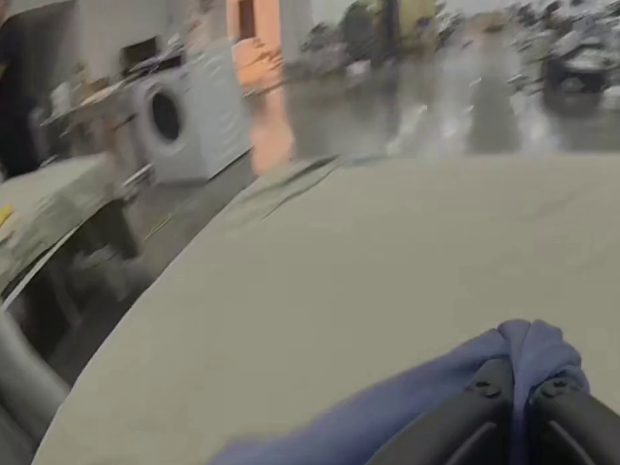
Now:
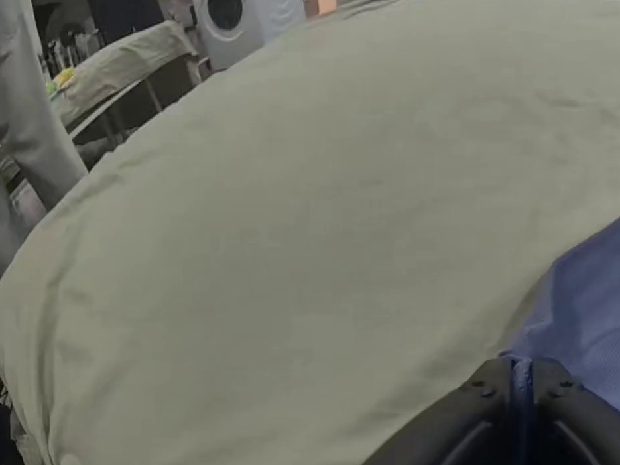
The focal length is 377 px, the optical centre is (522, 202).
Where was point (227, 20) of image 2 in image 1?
[169, 130]
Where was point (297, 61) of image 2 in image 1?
[225, 306]
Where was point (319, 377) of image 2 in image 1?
out of view
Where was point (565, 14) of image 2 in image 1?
[506, 218]
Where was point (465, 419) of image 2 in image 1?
on the gripper
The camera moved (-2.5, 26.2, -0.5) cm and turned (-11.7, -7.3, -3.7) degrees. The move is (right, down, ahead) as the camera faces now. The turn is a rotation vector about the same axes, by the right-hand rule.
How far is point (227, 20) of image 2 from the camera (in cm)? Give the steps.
In image 1: (169, 130)
Lens distortion: too large to triangulate
Depth ≈ 184.0 cm
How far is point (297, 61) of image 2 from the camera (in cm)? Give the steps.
In image 1: (225, 306)
Lens distortion: too large to triangulate
Depth ≈ 51.9 cm
